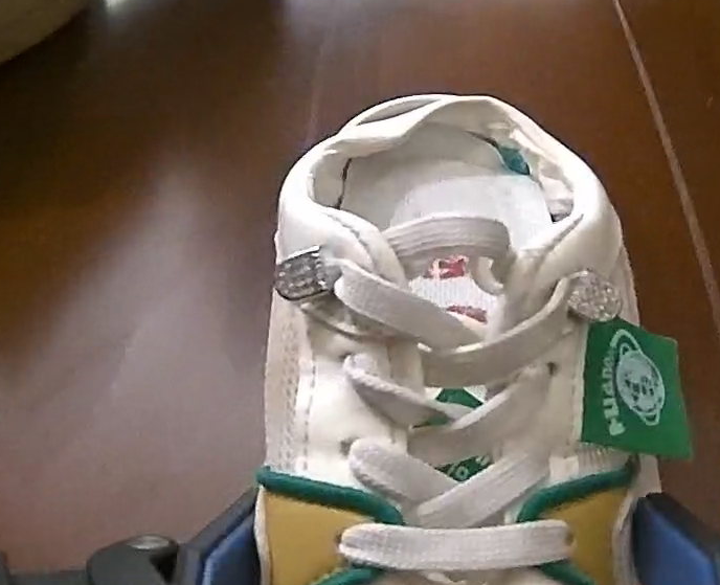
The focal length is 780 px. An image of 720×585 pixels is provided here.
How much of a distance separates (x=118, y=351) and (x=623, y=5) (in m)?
0.291

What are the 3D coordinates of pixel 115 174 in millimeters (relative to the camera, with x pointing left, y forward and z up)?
(93, 286, 45)

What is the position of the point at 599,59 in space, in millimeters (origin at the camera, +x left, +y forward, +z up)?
(-105, 332, 107)

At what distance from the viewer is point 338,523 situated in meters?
0.111

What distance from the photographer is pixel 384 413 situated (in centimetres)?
11.9

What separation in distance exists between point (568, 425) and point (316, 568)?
0.045m

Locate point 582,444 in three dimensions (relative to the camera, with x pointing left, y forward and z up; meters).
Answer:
(-0.035, 0.118, -0.024)

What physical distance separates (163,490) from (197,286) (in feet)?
0.235

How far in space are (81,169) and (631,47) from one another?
0.248 meters

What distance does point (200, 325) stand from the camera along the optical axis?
9.61 inches

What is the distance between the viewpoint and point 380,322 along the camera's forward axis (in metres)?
0.120

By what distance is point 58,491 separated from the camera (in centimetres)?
20.8

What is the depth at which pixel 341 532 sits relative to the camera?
11.0cm

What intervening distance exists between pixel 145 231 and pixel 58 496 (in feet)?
0.327

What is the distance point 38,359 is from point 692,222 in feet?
0.761

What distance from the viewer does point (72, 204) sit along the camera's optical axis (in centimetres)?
27.7

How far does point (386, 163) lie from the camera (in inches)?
5.75

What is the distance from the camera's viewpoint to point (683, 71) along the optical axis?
32.7 centimetres
